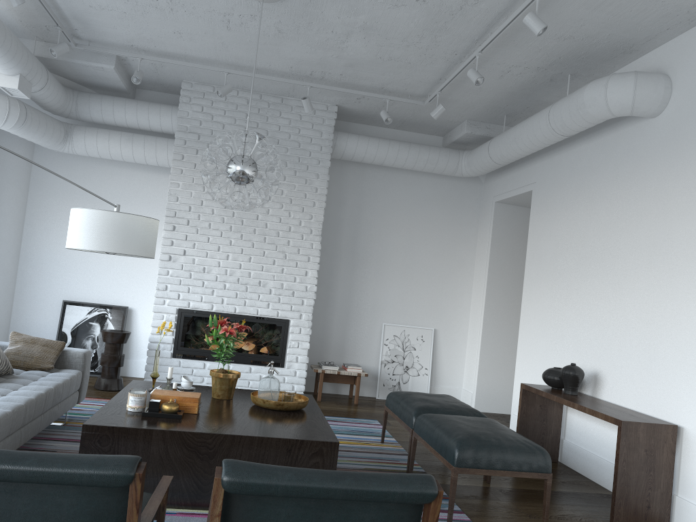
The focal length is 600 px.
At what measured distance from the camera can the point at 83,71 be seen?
19.6ft

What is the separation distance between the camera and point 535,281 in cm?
581

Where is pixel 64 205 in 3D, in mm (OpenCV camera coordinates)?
(-3129, -611, 6646)

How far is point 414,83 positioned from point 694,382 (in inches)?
136

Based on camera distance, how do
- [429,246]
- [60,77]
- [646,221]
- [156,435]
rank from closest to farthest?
[156,435] < [646,221] < [60,77] < [429,246]

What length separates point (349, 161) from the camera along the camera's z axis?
23.6 ft

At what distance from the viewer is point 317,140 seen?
21.4ft

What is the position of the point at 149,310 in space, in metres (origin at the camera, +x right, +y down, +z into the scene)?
(-2.22, 0.55, 6.76)

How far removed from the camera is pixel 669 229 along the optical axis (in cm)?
404

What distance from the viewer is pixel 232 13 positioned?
4.61 metres

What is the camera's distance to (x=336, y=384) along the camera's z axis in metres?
7.07

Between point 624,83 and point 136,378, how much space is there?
551cm

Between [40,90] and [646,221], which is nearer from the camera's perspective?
[646,221]

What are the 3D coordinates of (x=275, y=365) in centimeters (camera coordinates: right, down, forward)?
(-77, 111, 642)

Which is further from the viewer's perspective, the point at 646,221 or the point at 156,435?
the point at 646,221

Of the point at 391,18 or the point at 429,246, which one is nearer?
the point at 391,18

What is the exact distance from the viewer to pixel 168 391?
3600mm

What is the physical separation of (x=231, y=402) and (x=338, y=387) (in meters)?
3.24

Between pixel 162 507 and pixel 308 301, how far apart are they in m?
4.08

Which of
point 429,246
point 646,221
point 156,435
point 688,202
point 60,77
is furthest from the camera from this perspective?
point 429,246

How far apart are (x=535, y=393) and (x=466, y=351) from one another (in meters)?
2.65

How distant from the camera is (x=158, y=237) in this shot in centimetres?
680

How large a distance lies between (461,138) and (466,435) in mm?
4237
